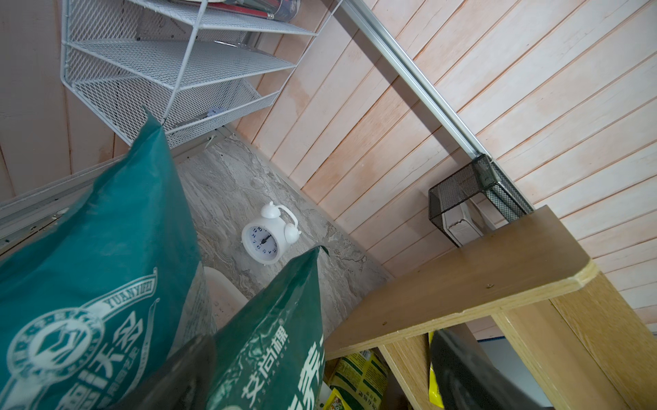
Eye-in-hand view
The estimated depth of the white alarm clock from the camera is 16.5 inches.
With the gripper as reference, the white alarm clock sits to the left.
For the TCP to aim directly at the big green soil bag at column 103, row 292, the required in-plane correction is 3.4 inches to the left and 0.7 inches up.
